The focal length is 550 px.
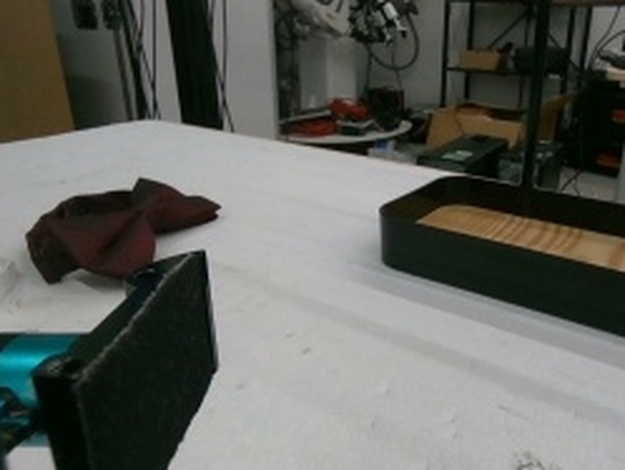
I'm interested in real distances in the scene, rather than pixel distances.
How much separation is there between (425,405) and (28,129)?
1.99 m

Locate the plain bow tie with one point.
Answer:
(114, 227)

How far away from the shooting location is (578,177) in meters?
2.53

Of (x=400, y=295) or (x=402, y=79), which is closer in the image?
(x=400, y=295)

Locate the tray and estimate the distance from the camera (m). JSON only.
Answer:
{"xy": [523, 270], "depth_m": 0.249}

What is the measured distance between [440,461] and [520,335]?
3.42 inches

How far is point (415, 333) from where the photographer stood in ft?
0.79

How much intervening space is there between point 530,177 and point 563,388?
0.17 m

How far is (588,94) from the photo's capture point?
2458 millimetres

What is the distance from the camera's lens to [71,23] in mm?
2208

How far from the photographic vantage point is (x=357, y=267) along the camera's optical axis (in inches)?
12.10

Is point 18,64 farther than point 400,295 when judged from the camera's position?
Yes

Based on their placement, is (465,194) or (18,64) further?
(18,64)

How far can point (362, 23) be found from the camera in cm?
283.1

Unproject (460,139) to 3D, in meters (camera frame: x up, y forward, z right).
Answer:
(0.328, 1.843, 0.511)

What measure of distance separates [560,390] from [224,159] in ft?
1.36

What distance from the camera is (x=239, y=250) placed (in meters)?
0.34

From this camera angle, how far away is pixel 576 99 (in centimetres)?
250.4

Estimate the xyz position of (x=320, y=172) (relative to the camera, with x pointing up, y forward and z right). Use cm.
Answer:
(5.6, 49.2, 0.8)
